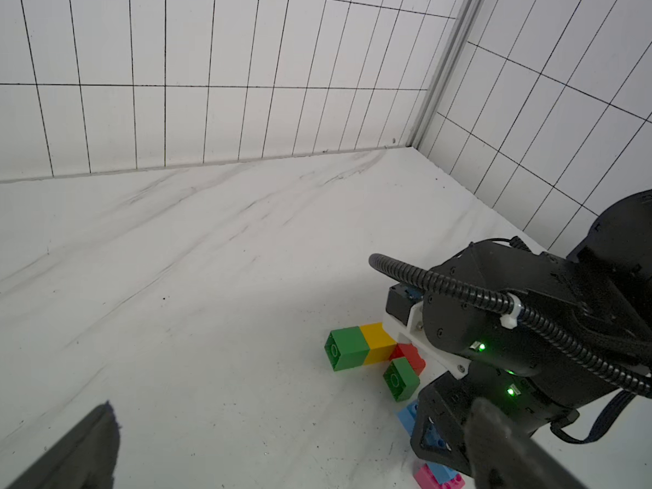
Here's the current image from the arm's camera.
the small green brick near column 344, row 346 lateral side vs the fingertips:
Right.
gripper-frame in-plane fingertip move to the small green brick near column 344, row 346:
Right 3.0 inches, down 9.1 inches.
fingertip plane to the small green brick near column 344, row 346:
9.6 inches.
